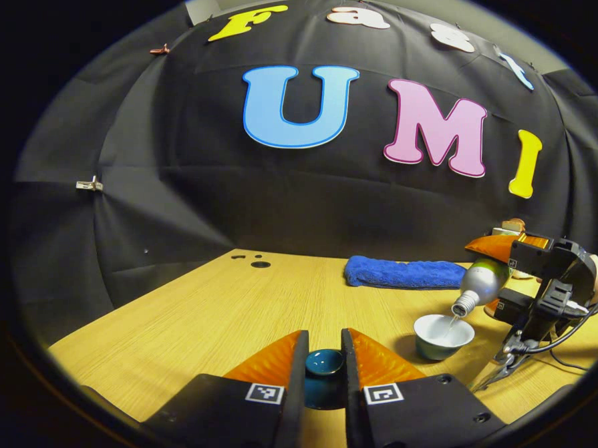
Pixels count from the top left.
distance from camera to the point at [421, 125]? Roughly is fine. Write numbers in words. Fifty-two centimetres.
how far away is the point at [421, 293] from the camera in this shot
Roughly is fine. Write numbers in words. Forty centimetres.
From the point at [378, 205], how far is the point at [196, 251]? Roughly is fine. Write numbers in words. Sixty-two centimetres.
Which one is more distant from the lens: the point at [230, 324] or the point at [196, 251]? The point at [196, 251].
For this image, determine the depth of the point at [389, 324]. Roughly is fine. Write numbers in words. Twenty-eight centimetres.
